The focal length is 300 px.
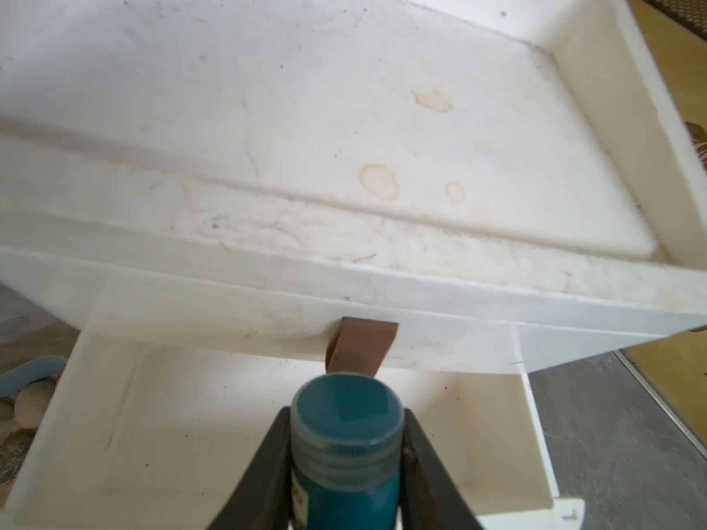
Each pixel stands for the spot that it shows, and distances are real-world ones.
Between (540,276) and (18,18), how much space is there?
0.541ft

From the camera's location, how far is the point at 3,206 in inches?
2.23

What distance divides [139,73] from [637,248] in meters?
0.19

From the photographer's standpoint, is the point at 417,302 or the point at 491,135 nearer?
the point at 417,302

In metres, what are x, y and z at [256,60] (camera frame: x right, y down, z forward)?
(-0.037, -0.072, 0.108)

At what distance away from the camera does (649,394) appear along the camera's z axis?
0.41 metres

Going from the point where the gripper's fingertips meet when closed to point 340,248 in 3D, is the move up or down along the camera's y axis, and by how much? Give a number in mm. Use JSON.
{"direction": "up", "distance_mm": 52}

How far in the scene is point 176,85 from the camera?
92mm

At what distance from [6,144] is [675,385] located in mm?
692

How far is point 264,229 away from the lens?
0.07 meters

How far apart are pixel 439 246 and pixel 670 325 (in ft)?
0.30

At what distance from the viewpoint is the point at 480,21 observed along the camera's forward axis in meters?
0.18

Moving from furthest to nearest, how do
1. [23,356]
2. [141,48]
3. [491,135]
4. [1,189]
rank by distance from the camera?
1. [23,356]
2. [491,135]
3. [141,48]
4. [1,189]

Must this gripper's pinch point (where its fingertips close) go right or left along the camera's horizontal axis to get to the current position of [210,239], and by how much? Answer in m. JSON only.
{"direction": "left", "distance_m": 0.028}

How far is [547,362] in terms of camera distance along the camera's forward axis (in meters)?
0.15

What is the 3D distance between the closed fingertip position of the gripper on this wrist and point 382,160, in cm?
8.4

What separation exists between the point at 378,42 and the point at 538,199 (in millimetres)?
98

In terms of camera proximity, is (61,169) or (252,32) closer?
(61,169)

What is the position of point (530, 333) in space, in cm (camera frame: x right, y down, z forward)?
(6.4, 2.3, 11.1)

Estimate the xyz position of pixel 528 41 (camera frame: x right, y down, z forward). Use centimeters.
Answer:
(10.8, -13.1, 18.6)

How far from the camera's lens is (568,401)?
14.52 inches

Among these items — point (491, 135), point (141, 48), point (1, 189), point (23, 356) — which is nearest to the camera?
point (1, 189)

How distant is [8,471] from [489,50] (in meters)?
0.38

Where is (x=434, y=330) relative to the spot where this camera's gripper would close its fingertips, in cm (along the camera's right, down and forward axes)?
(3.3, -2.6, 1.1)

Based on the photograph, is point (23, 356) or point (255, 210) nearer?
point (255, 210)

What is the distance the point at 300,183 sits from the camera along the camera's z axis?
0.09m

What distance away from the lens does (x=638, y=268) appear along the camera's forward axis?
0.10m
